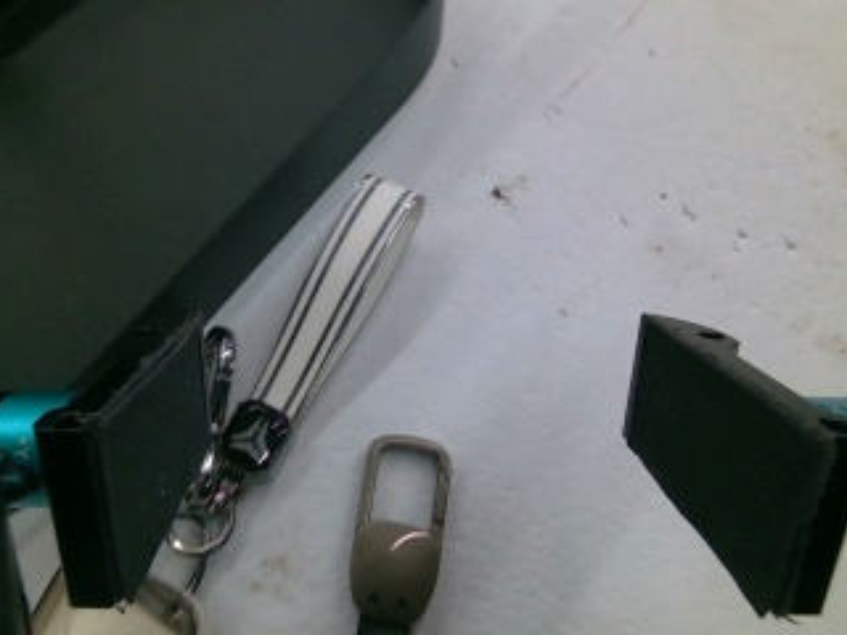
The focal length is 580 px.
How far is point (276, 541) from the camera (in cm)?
14.3
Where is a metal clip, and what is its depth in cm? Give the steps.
Pixel: (401, 527)
Opposite edges: (357, 530), (443, 543)
Size in pixels = √((443 - 357)² + (543 - 530)²) = 87 px
True size ≈ 2.1 cm
Depth = focal length · true size / size in pixels = 580 · 2.1 / 87 = 14.0 cm
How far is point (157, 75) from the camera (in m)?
0.206
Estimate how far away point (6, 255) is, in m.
0.176
